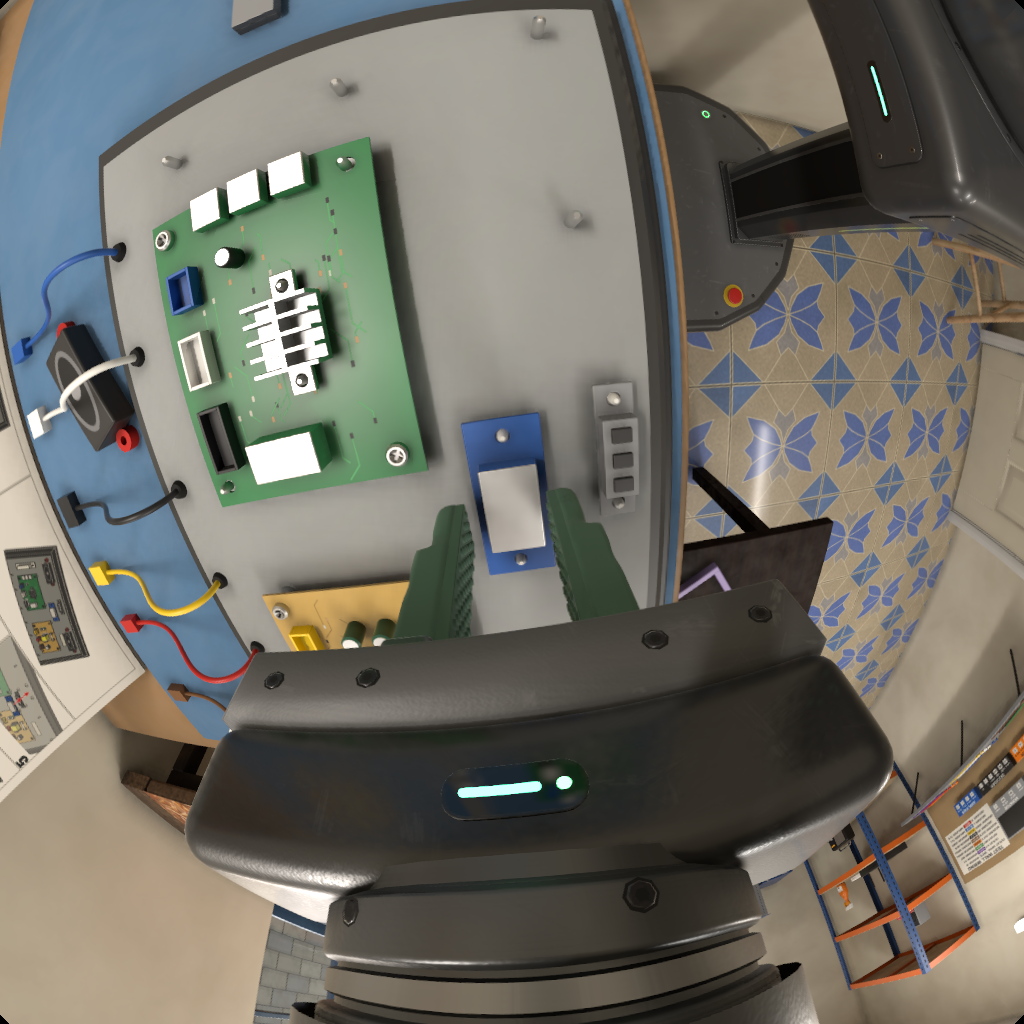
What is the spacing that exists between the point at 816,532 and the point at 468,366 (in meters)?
0.724

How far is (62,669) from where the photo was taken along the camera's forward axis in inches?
8.26

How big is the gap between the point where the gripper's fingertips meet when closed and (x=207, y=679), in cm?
20.0

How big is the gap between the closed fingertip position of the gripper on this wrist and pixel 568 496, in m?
0.026

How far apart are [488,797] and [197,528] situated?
0.212 metres

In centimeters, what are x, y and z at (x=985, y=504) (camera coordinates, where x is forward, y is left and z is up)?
(106.4, -206.2, 3.3)

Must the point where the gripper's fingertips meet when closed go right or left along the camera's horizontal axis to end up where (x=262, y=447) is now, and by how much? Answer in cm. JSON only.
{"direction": "left", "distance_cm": 9.2}

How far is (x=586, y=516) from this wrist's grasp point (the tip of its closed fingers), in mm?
42

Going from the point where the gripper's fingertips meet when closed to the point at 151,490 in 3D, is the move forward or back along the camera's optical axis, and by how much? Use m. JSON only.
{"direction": "forward", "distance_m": 0.039}

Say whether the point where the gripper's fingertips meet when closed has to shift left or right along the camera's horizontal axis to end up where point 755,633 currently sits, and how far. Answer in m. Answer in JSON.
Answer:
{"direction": "right", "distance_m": 0.043}

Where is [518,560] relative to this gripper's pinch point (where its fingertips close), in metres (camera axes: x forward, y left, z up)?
(0.021, -0.004, -0.018)

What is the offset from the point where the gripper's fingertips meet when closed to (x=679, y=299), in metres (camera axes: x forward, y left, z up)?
(0.020, -0.083, 0.107)

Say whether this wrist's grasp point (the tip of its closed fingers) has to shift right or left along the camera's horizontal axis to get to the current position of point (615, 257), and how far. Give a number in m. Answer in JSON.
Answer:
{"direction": "right", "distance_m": 0.040}

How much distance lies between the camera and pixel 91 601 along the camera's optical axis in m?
0.243

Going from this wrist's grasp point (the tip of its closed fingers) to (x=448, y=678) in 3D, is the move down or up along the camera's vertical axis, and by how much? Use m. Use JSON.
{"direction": "down", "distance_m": 0.025}

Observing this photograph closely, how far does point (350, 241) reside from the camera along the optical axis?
123 millimetres

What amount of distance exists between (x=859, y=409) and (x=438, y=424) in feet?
4.984

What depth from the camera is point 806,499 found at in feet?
4.010

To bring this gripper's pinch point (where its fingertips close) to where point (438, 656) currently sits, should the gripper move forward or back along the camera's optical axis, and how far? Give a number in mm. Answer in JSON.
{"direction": "back", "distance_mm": 91}

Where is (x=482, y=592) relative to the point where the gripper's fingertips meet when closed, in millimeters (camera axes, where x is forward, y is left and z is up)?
(41, 13, -36)
